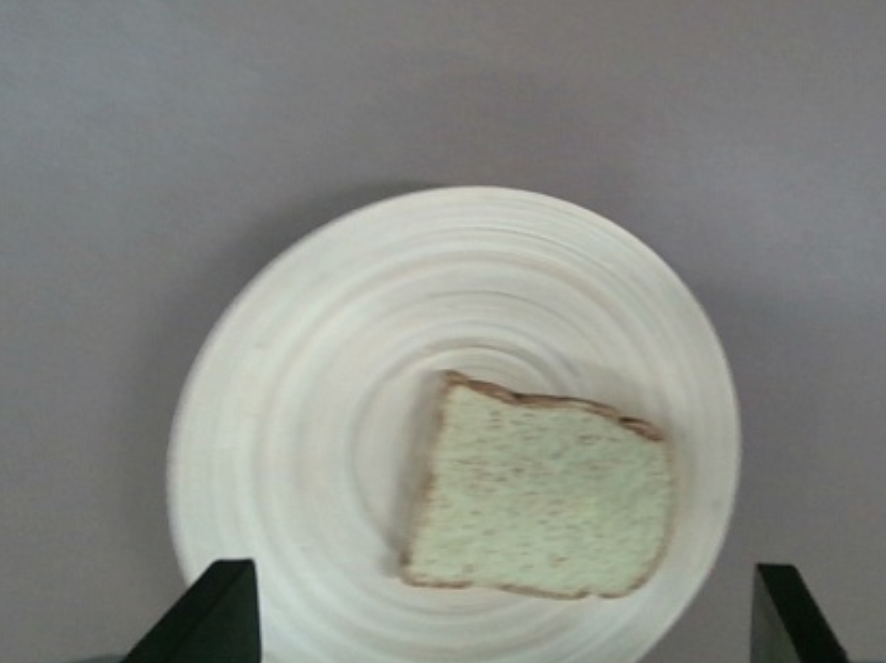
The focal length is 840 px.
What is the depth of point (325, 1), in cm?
43.3
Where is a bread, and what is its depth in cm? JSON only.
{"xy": [541, 491], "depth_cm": 46.9}
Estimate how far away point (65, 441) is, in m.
0.429
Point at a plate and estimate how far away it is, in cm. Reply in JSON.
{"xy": [314, 415], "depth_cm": 44.6}
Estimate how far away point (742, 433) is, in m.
0.539
